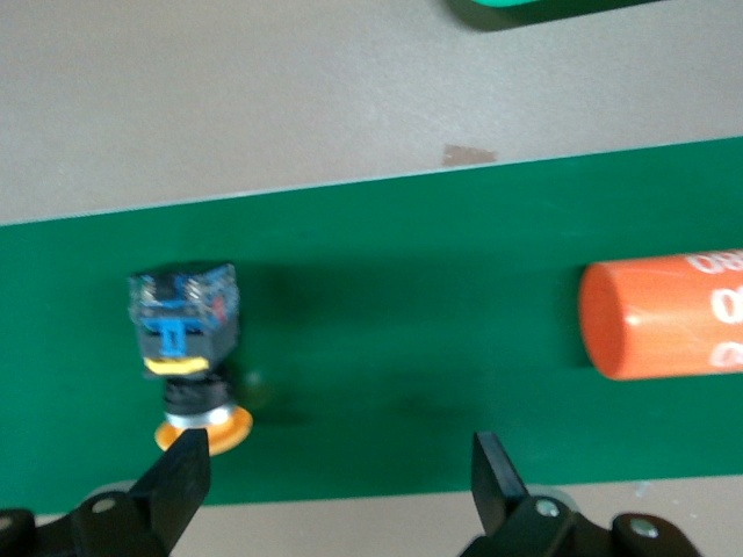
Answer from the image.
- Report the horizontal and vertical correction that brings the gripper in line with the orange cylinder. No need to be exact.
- 0.11 meters to the right, 0.05 meters up
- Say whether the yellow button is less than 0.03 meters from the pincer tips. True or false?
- false
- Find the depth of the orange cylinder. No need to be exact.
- 0.16 meters
